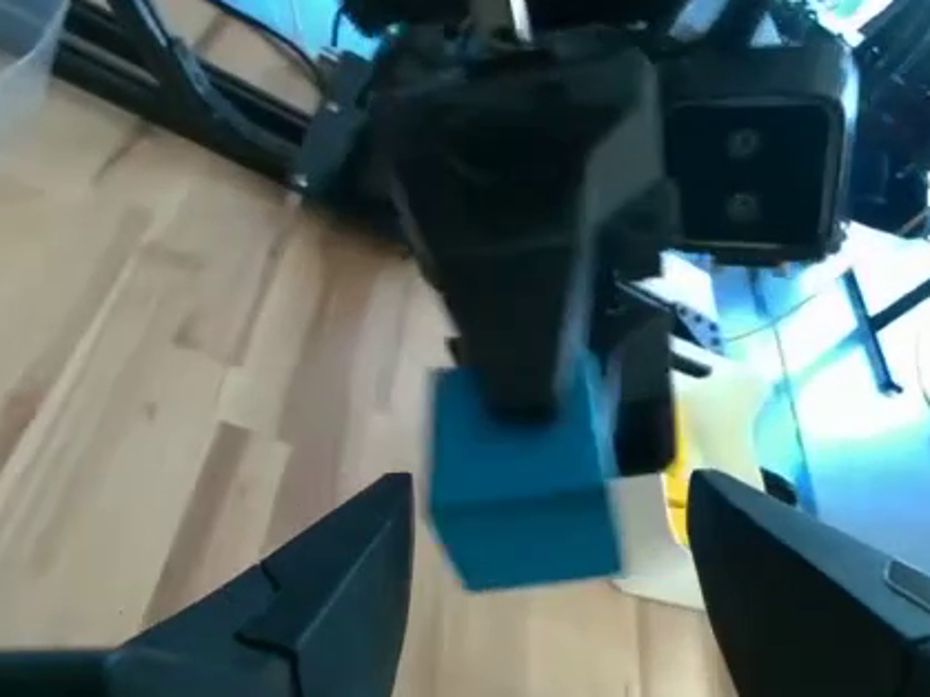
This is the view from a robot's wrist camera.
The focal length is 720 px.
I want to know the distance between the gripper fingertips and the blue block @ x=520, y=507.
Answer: approx 0.3in
